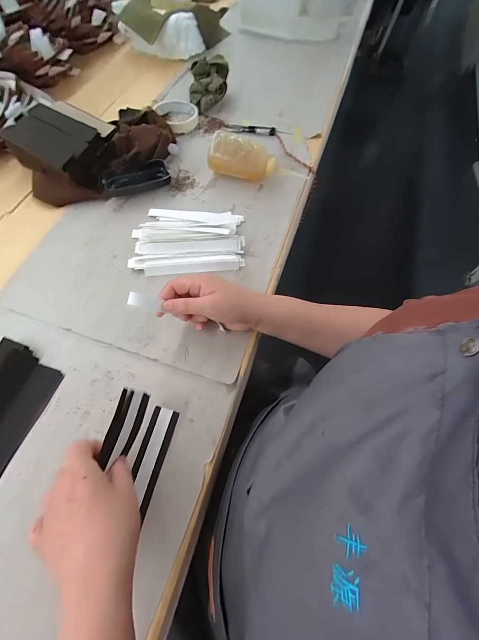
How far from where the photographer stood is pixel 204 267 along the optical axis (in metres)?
0.46

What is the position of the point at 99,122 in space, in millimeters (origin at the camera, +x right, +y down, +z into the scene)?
(-248, -350, 537)

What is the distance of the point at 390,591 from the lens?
15.1cm

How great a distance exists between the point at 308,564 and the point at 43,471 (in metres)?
0.31

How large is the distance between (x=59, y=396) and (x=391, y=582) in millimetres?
380

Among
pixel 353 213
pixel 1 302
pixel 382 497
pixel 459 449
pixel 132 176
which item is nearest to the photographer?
pixel 459 449

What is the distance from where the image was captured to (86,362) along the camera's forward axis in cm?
39.8

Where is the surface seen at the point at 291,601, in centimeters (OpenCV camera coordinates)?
(3.1, 16.6, 17.8)

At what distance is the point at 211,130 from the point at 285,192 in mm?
228

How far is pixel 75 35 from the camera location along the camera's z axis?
2.268 feet

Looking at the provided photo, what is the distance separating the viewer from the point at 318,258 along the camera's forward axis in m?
2.04

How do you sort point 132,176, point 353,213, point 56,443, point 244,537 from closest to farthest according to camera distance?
point 244,537
point 56,443
point 132,176
point 353,213

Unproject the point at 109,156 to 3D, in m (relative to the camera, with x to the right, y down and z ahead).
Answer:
(-0.235, -0.295, 0.548)

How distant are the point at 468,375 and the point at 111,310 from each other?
1.350ft

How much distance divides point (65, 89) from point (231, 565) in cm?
91.2

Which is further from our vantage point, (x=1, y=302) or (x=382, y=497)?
(x=1, y=302)

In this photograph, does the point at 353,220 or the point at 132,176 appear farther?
the point at 353,220

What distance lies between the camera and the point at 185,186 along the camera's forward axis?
1.787 feet

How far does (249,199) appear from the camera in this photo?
1.745 feet

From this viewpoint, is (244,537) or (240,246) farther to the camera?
(240,246)

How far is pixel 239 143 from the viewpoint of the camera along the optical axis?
50.4 cm

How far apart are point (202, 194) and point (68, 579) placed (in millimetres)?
522

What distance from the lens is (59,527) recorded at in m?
0.25
